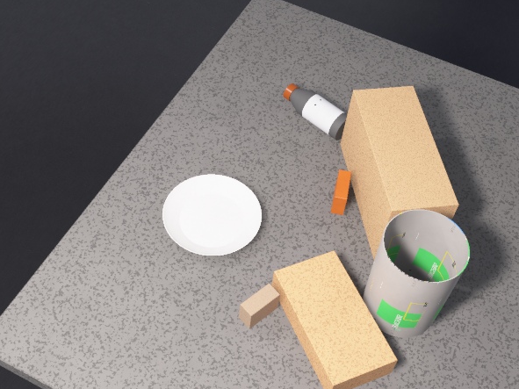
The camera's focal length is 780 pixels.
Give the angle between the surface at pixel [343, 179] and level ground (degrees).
0
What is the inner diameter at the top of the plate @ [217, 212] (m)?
0.16
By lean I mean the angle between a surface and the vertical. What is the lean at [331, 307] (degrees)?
90
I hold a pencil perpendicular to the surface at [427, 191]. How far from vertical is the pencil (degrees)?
0
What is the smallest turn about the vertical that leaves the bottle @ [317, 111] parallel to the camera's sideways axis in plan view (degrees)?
42
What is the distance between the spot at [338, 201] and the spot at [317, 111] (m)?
0.19
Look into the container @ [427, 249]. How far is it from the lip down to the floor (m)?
0.16
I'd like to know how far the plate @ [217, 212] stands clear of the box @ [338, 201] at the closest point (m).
0.12
